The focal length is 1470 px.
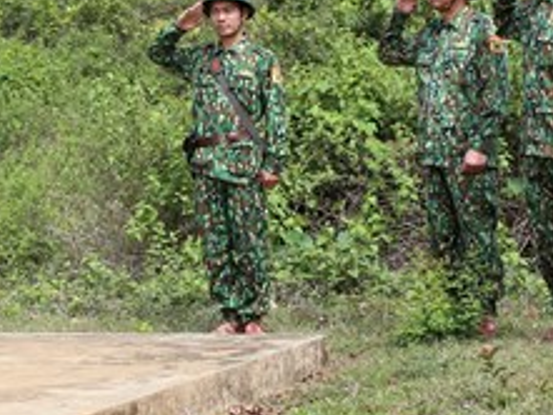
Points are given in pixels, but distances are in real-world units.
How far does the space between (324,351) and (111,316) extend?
6.84 feet

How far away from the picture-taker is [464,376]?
6.26m

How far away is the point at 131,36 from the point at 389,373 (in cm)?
881

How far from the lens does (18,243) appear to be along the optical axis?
10.7m

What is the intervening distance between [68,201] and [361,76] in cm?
239

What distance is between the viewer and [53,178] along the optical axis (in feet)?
37.3

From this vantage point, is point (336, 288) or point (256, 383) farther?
point (336, 288)

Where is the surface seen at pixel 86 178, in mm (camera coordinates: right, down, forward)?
(-1429, -216, 11020)

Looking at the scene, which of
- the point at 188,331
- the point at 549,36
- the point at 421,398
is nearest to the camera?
the point at 421,398

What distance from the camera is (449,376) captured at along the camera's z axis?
6.38 m

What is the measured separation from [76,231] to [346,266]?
211cm

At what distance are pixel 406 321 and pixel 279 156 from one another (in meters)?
1.12

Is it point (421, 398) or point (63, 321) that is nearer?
point (421, 398)

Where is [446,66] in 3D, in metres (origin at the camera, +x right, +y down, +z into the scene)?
(0.89, -0.74, 7.76)

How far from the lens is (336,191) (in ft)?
35.5

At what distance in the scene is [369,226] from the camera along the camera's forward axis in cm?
1030

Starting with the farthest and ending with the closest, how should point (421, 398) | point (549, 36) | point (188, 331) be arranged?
point (188, 331), point (549, 36), point (421, 398)

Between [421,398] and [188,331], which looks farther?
[188,331]

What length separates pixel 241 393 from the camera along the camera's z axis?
253 inches

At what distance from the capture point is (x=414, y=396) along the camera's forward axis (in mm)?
6104

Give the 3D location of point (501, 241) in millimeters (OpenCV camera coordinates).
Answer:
(1511, 224, 10000)

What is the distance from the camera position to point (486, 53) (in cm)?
775

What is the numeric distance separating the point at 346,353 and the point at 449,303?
2.19 feet
